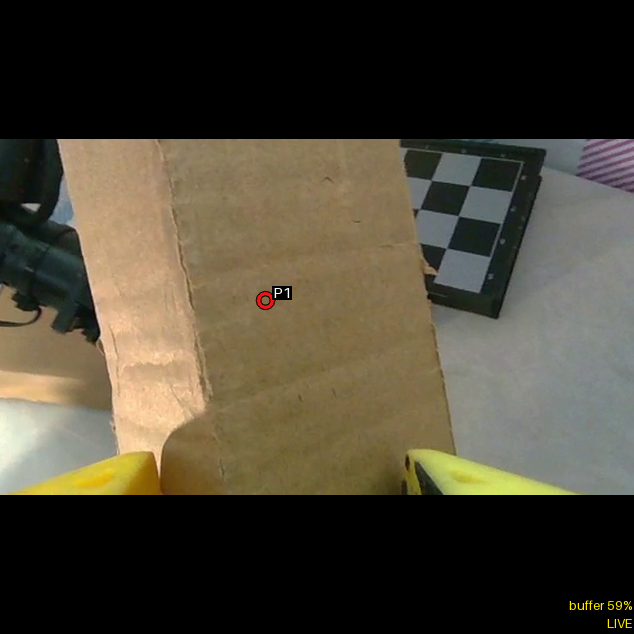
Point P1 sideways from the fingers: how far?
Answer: 0.1 in left
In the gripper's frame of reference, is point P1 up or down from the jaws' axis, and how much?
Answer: 1.2 in up
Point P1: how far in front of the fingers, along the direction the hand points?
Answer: About 0.4 in
